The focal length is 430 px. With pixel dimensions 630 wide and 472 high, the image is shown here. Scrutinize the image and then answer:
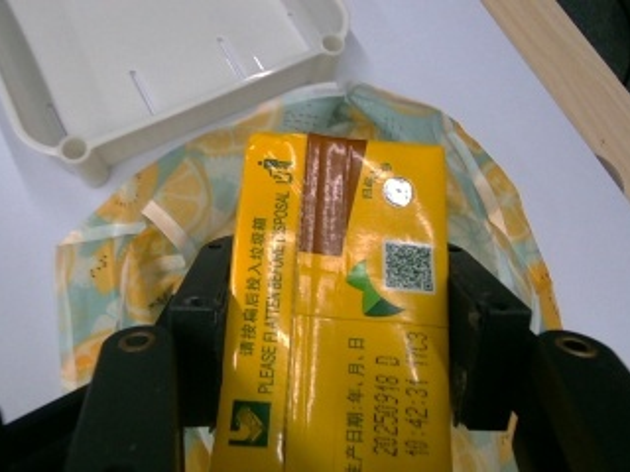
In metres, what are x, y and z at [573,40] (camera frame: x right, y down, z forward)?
(0.214, -0.163, 0.368)

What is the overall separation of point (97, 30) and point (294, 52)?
13.1 centimetres

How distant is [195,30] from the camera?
0.923 feet

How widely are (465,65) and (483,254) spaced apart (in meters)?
0.154

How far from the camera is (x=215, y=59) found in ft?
0.911

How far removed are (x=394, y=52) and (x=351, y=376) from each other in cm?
29.0

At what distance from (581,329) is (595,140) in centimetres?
15.5

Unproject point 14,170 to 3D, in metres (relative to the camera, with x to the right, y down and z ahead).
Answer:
(-0.179, -0.039, 0.241)

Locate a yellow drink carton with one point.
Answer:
[343, 295]

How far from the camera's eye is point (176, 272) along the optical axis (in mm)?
203

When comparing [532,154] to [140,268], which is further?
[532,154]

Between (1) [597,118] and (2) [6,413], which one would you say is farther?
(1) [597,118]

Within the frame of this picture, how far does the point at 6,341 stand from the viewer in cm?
21.7

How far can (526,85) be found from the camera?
0.327 meters

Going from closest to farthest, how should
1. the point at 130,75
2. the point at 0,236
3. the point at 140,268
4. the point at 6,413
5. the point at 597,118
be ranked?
the point at 140,268 → the point at 6,413 → the point at 0,236 → the point at 130,75 → the point at 597,118

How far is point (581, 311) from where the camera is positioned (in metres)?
0.288

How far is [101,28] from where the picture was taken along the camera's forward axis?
0.272 metres

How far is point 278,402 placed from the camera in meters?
0.068
